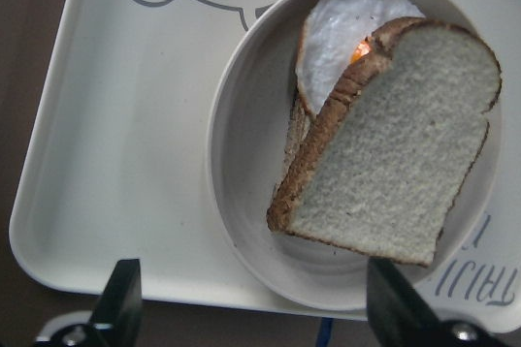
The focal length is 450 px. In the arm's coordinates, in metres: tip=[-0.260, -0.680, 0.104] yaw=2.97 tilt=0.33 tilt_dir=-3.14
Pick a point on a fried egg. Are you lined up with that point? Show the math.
Fried egg: pixel (345, 16)
Where the gripper would land: (184, 210)
Error right in the image ≈ 0.085 m
Error up in the image ≈ 0.105 m
Image right, in the arm's axes = (cos(yaw), sin(yaw)) = (cos(2.97), sin(2.97)) = (-0.985, 0.171)
Image up, in the arm's axes = (-sin(yaw), cos(yaw)) = (-0.171, -0.985)
Move = error right × image right + error up × image up = 0.085 × (-0.985, 0.171) + 0.105 × (-0.171, -0.985) = (-0.102, -0.089) m
Goal = tip + move = (-0.260, -0.680) + (-0.102, -0.089) = (-0.362, -0.769) m
Length of the move = √((-0.102)² + (-0.089)²) = 0.135 m
Lined up (within 0.02 m)? 0.135 ≥ 0.02, so no
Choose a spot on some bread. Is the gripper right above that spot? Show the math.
Bread: pixel (380, 165)
Where the gripper would land: (184, 210)
Error right in the image ≈ 0.101 m
Error up in the image ≈ 0.024 m
Image right, in the arm's axes = (cos(yaw), sin(yaw)) = (cos(2.97), sin(2.97)) = (-0.985, 0.171)
Image up, in the arm's axes = (-sin(yaw), cos(yaw)) = (-0.171, -0.985)
Move = error right × image right + error up × image up = 0.101 × (-0.985, 0.171) + 0.024 × (-0.171, -0.985) = (-0.104, -0.006) m
Goal = tip + move = (-0.260, -0.680) + (-0.104, -0.006) = (-0.364, -0.686) m
Length of the move = √((-0.104)² + (-0.006)²) = 0.104 m
Lined up (within 0.02 m)? 0.104 ≥ 0.02, so no
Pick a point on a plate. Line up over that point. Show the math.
Plate: pixel (322, 276)
Where the gripper would land: (184, 210)
Error right in the image ≈ 0.090 m
Error up in the image ≈ -0.053 m
Image right, in the arm's axes = (cos(yaw), sin(yaw)) = (cos(2.97), sin(2.97)) = (-0.985, 0.171)
Image up, in the arm's axes = (-sin(yaw), cos(yaw)) = (-0.171, -0.985)
Move = error right × image right + error up × image up = 0.090 × (-0.985, 0.171) + (-0.053) × (-0.171, -0.985) = (-0.080, 0.068) m
Goal = tip + move = (-0.260, -0.680) + (-0.080, 0.068) = (-0.340, -0.612) m
Length of the move = √((-0.080)² + 0.068²) = 0.105 m
Lined up before the move (within 0.02 m)? 0.105 ≥ 0.02, so no
